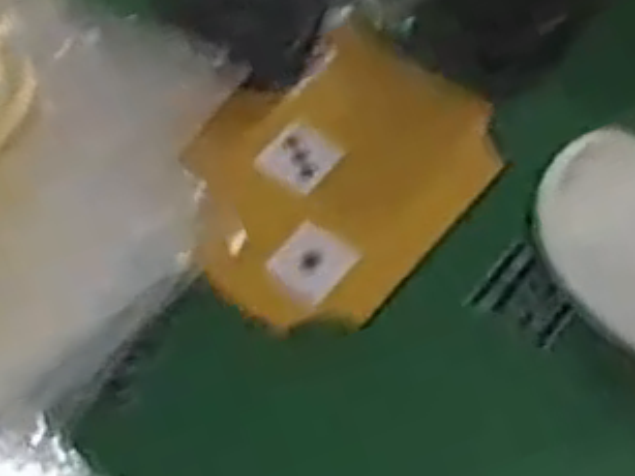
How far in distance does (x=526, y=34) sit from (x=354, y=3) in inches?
4.92

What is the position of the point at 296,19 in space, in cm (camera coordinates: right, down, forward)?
(-1.4, -14.9, 89.7)

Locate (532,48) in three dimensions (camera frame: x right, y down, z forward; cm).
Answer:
(14.1, -12.4, 86.2)

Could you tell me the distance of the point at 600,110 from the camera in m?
0.858

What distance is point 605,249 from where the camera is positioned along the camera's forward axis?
74.1 cm

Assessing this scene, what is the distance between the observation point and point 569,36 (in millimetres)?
858

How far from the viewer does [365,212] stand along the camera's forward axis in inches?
32.24

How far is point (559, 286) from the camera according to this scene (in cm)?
78.0

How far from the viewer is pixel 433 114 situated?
86.2 centimetres

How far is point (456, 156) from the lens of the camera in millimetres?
847

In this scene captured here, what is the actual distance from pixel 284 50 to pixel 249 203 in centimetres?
12.6

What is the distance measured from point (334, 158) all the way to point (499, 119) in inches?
4.45

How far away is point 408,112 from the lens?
864mm

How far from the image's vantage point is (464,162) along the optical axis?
33.30 inches

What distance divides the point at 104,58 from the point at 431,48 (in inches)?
8.39

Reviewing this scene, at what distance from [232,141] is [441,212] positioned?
142 millimetres

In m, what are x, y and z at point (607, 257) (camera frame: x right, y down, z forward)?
(0.163, 0.011, 0.741)
